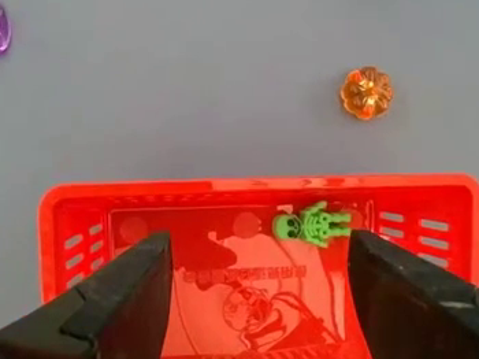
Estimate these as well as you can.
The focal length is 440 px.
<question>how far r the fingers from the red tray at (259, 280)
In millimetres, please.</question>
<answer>Roughly 100 millimetres.</answer>
